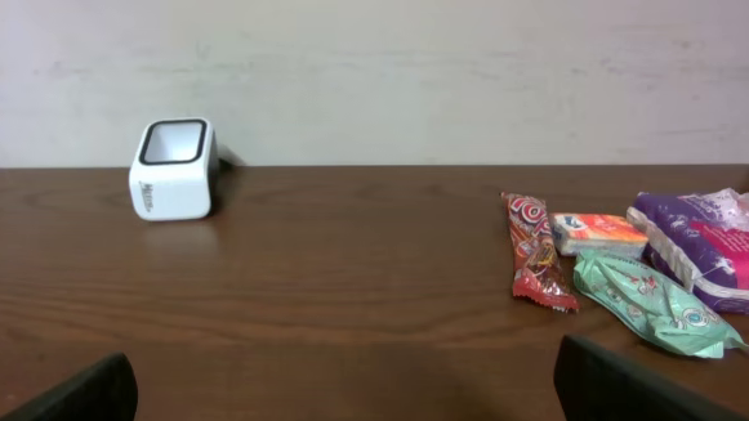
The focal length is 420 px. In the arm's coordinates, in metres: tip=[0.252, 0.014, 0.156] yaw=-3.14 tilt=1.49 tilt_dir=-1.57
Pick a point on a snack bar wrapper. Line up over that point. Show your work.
Snack bar wrapper: at (663, 313)
Going straight down, the gripper lands: below the image
Gap right in the image: about 0.232 m
Gap up in the image: about 0.167 m
Image right, in the arm's axes = (cos(yaw), sin(yaw)) = (cos(-3.14), sin(-3.14)) = (-1.000, -0.002)
Image up, in the arm's axes = (-sin(yaw), cos(yaw)) = (0.002, -1.000)
Move = gap right * image right + gap up * image up = 0.232 * (-1.000, -0.002) + 0.167 * (0.002, -1.000) = (-0.232, -0.167) m
Goal = tip + move = (0.252, 0.014) + (-0.232, -0.167) = (0.020, -0.153) m
Distance to move = sqrt((-0.232)^2 + (-0.167)^2) = 0.286 m
Lined up before moving (within 0.02 m)? 0.286 >= 0.02, so no
